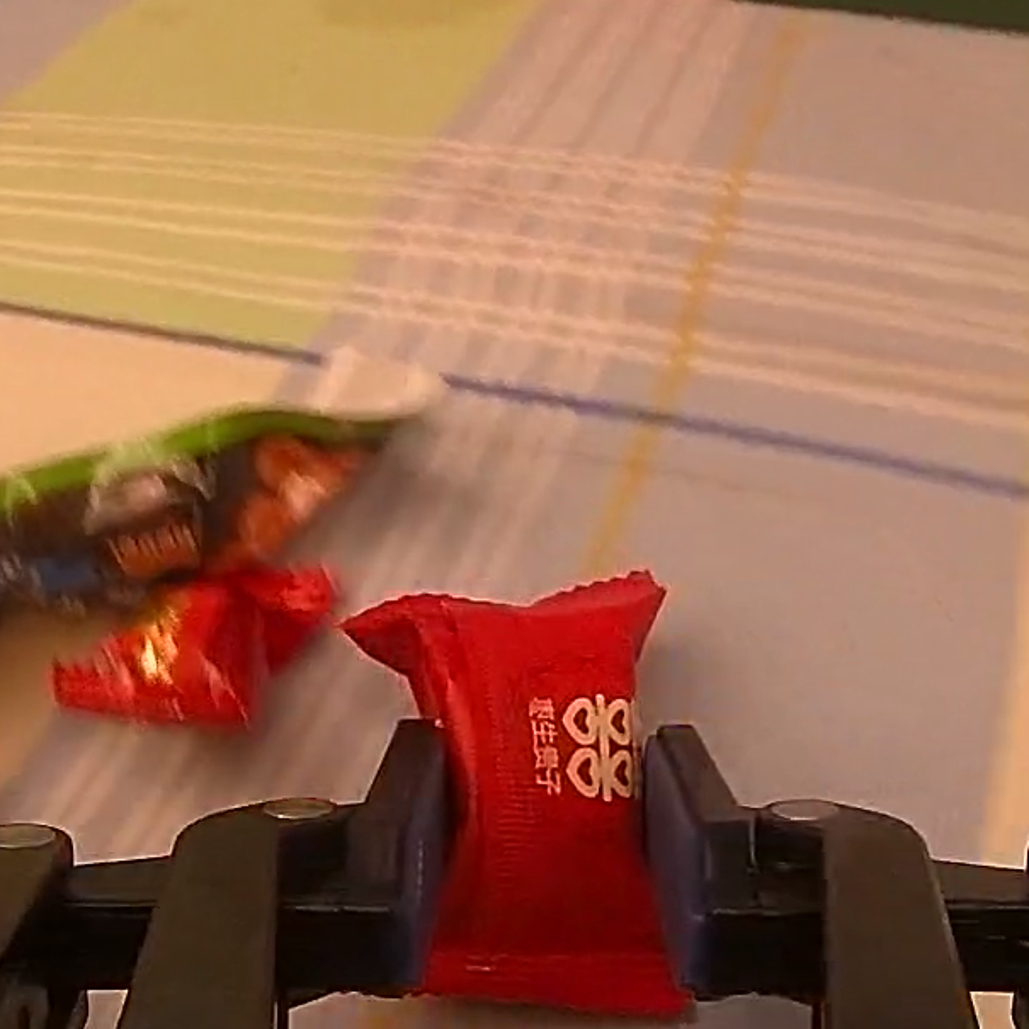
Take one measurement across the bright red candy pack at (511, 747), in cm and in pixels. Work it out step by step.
Physical span ≈ 4.8 cm
Endpoints: (504, 604), (526, 1005)
Apparent span = √((526 - 504)² + (1005 - 604)²) = 402 px
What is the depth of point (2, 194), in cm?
32.4
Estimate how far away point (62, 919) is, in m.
0.084
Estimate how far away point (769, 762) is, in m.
0.184
